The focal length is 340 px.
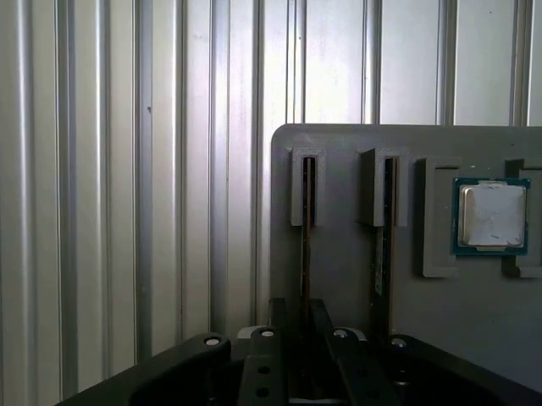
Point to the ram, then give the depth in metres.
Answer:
[306, 222], 0.150 metres

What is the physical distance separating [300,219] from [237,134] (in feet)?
0.183

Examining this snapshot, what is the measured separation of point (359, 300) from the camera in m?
0.169

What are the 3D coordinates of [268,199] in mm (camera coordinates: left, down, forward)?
(2, -4, 171)

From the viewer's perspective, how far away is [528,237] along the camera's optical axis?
15.9cm

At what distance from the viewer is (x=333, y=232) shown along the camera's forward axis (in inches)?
6.63

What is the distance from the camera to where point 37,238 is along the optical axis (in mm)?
171

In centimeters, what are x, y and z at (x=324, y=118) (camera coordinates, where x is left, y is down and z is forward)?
(-2.7, -4.5, 17.0)

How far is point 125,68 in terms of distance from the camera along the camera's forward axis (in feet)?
0.553

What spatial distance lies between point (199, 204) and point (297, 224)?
5.4 cm

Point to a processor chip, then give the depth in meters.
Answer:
(491, 216), 0.156 meters

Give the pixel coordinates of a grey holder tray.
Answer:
(347, 288)

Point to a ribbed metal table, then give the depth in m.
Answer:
(128,212), 0.171 m

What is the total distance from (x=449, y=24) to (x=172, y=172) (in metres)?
0.160

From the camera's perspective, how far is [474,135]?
16.6cm

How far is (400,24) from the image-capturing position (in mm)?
169

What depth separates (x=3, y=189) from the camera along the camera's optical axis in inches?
6.69

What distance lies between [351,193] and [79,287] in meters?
0.148
